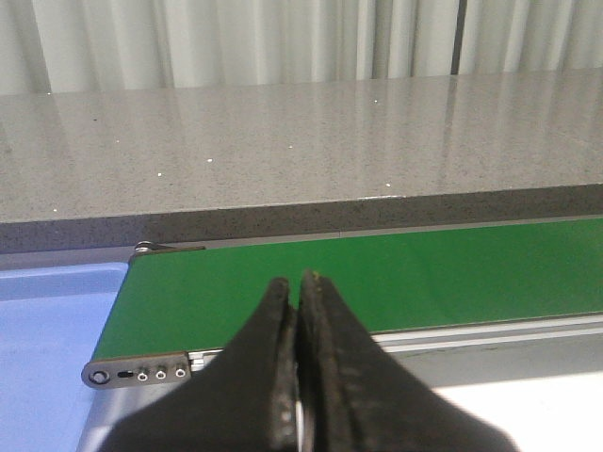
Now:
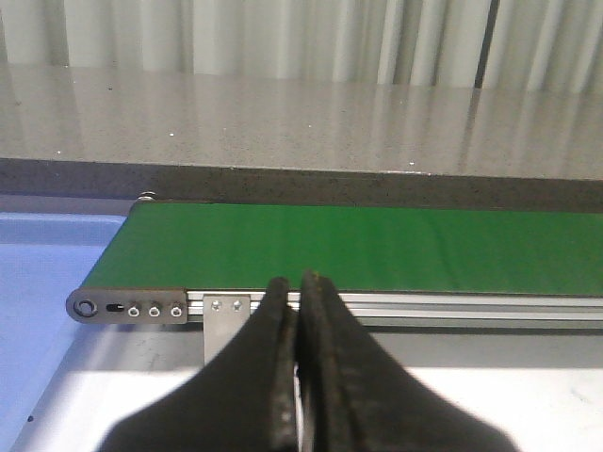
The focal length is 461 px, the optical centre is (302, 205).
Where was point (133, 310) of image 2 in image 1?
[141, 375]
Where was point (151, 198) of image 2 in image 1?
[147, 248]
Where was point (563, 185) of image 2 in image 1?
[532, 194]
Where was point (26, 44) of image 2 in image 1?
[7, 76]
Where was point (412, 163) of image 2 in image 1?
[388, 184]
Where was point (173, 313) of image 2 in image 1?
[178, 374]
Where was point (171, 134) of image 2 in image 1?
[159, 173]
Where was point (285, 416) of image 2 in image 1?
on the gripper
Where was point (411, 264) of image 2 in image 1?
[389, 300]
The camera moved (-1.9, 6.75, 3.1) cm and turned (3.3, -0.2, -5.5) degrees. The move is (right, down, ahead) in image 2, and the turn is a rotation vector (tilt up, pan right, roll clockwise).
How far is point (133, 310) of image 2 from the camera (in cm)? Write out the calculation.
In image 1: (141, 375)
Lens distortion: small
With the camera's turn undone = (141, 375) rotated by (-3.3, 0.2, 5.5) degrees = (122, 389)
Shift in y = 389 - 310 = 79 px
Pixels from centre = 389 - 205 = 184 px
Depth = (focal length * move down - pixels from centre * move ahead) / shift = (461 * 6.75 - 184 * 3.1) / 79 = (3111.75 - 570.4) / 79 = 2541.35 / 79 = 32.2 cm
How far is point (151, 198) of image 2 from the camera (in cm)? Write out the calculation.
In image 1: (147, 248)
Lens distortion: small
With the camera's turn undone = (147, 248) rotated by (-3.3, 0.2, 5.5) degrees = (143, 260)
Shift in y = 260 - 198 = 62 px
Pixels from centre = 260 - 205 = 55 px
Depth = (focal length * move down - pixels from centre * move ahead) / shift = (461 * 6.75 - 55 * 3.1) / 62 = (3111.75 - 170.5) / 62 = 2941.25 / 62 = 47.4 cm
